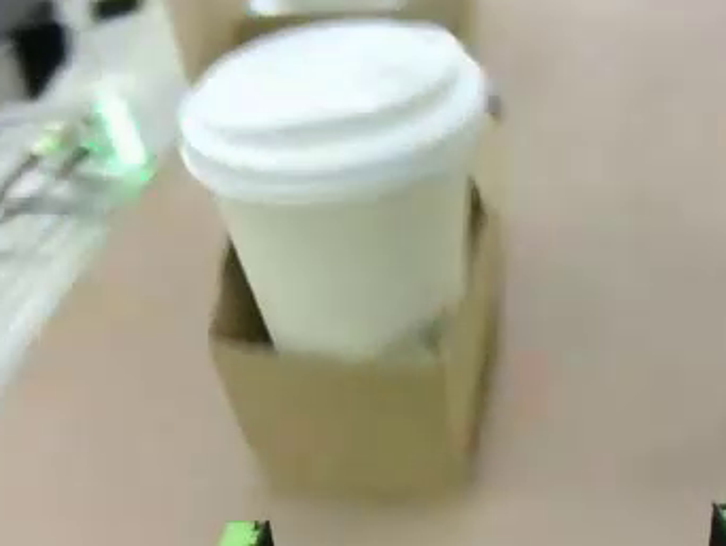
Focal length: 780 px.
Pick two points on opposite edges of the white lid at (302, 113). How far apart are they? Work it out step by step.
Physical size: about 8.6 cm
Endpoints: (182, 130), (485, 89)
Size in the image = sqrt((485 - 182)^2 + (130 - 89)^2) = 306 px
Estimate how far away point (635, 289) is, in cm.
38.9
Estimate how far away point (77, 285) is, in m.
0.43
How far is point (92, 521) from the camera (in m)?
0.32
